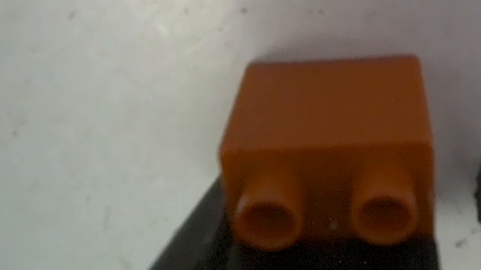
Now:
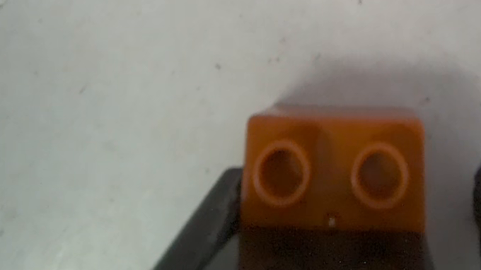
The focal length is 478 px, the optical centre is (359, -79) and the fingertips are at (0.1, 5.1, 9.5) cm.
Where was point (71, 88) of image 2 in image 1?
[54, 11]
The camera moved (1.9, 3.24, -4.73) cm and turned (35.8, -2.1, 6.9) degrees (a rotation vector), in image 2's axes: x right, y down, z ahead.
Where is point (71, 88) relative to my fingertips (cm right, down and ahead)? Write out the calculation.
In image 1: (54, 11)
Lens distortion: small
Without the rotation = (54, 11) rotated by (-35.8, 2.1, -6.9) degrees = (-13, 476)
Parallax in y = 476 - 88 = 388 px
Pixels from centre = 476 - (-79) = 555 px
Depth = (focal length * move down - pixels from centre * move ahead) / parallax = (478 * 3.24 - 555 * (-4.73)) / 388 = (1548.72 - (-2625.15)) / 388 = 4173.87 / 388 = 10.8 cm
Right of the camera ≈ -6.5 cm
Down from the camera ≈ 3.5 cm
From the fingertips = (right, down, depth) - fingertips = (-6.5, 3.5, 10.8) - (0.1, 5.1, 9.5) = (-6.6, -1.6, 1.3) cm
Would the fingertips close on that exact spot? no
